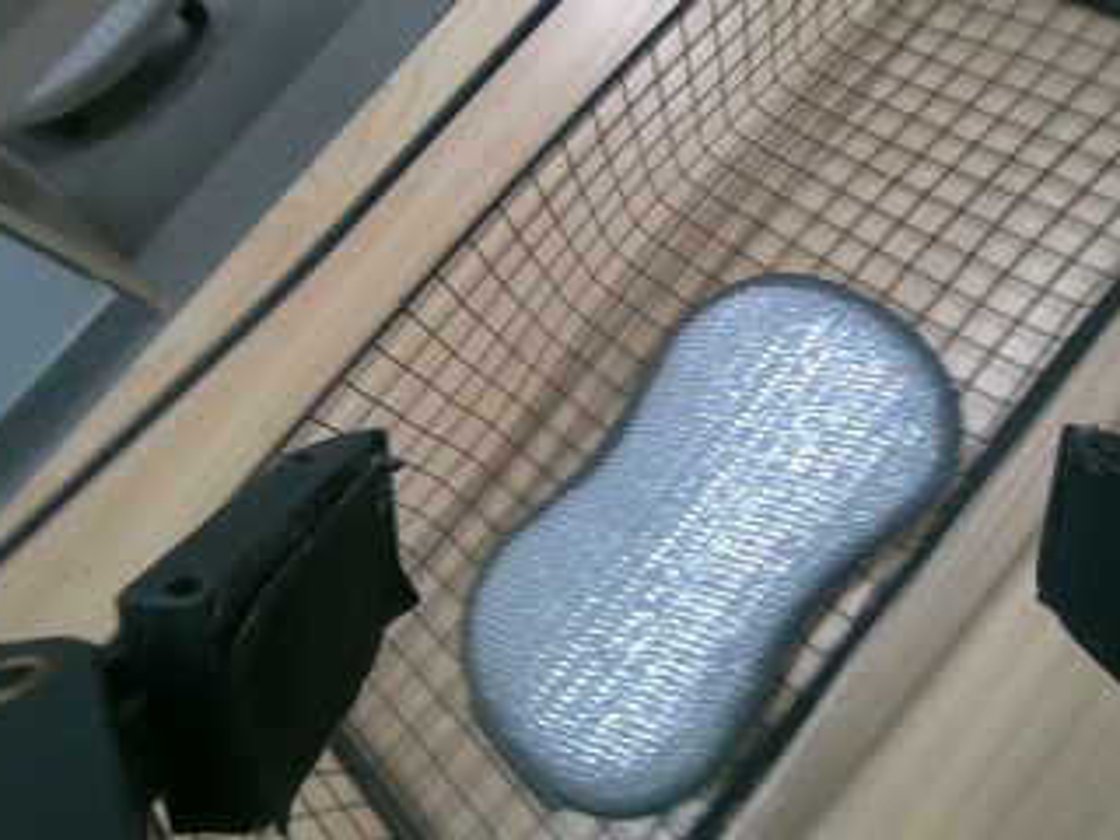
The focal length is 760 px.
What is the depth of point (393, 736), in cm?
24.8
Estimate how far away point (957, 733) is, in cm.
20.1
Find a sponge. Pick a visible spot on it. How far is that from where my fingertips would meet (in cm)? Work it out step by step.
Where the fingertips would meet: pixel (702, 470), depth ≈ 11.4 cm
Sponge: pixel (719, 540), depth ≈ 22.0 cm
Forward = object depth - fingertip depth = 22.0 - 11.4 = 10.6 cm
Right of the fingertips ≈ 1.4 cm
Down from the fingertips ≈ 2.7 cm
Straight-line distance = sqrt(forward^2 + right^2 + down^2) = sqrt(10.6^2 + 1.4^2 + 2.7^2) = 11.0 cm
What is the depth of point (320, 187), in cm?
35.4
